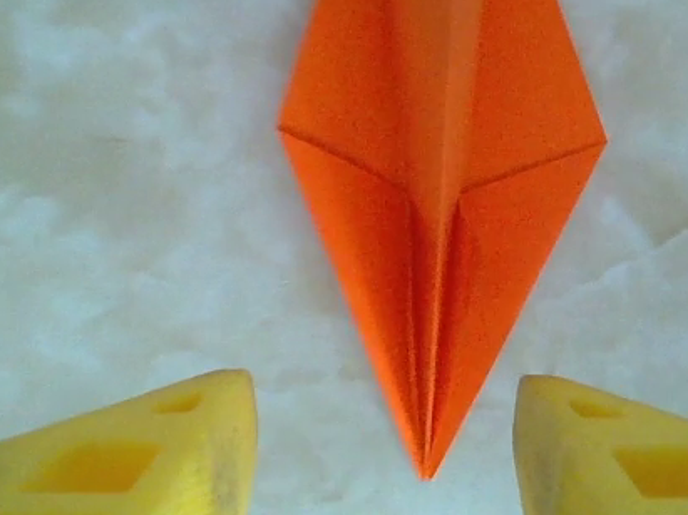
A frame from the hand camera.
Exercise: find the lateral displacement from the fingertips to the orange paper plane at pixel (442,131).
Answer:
1.8 cm to the right.
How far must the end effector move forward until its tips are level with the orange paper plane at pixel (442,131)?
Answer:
12.8 cm.
